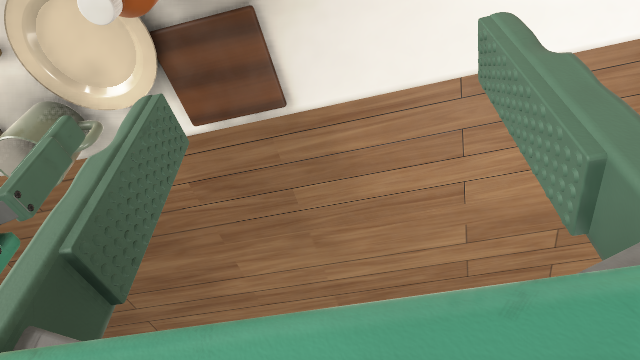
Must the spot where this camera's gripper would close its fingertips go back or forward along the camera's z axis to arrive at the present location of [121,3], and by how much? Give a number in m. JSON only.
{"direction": "forward", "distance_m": 0.168}

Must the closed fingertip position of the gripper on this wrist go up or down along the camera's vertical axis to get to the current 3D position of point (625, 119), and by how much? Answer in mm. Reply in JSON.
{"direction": "down", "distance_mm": 20}

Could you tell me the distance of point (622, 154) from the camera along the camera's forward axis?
0.07 m

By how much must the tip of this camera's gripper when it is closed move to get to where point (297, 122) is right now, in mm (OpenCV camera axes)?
(-74, -159, 1247)

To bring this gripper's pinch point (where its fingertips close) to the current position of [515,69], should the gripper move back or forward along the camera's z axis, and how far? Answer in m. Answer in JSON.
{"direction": "back", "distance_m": 0.040}

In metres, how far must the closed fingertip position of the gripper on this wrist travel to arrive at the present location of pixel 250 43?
0.33

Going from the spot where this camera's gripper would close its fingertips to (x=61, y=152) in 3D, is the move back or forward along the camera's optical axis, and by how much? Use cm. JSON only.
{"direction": "forward", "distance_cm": 16.4}

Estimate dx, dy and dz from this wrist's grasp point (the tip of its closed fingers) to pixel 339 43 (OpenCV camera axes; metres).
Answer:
(0.021, -0.115, 0.307)

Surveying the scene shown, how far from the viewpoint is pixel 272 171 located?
1.53 metres

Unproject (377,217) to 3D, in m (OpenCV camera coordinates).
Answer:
(0.231, 0.150, 1.684)

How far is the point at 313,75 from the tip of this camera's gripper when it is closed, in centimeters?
34.3

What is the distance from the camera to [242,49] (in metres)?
0.45

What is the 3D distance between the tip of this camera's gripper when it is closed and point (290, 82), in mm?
348

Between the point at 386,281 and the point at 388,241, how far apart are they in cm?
28.4

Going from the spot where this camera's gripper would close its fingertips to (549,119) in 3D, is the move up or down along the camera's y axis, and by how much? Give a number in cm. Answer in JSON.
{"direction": "down", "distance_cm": 1.9}

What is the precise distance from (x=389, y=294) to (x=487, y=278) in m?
0.46

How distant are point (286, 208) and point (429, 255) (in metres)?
0.68

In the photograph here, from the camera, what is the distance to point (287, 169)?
1522mm

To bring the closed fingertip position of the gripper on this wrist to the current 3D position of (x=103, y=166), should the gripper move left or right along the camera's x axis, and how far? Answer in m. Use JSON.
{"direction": "left", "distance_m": 0.058}

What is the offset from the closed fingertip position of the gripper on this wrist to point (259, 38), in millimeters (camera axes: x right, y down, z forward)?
(-63, -116, 295)
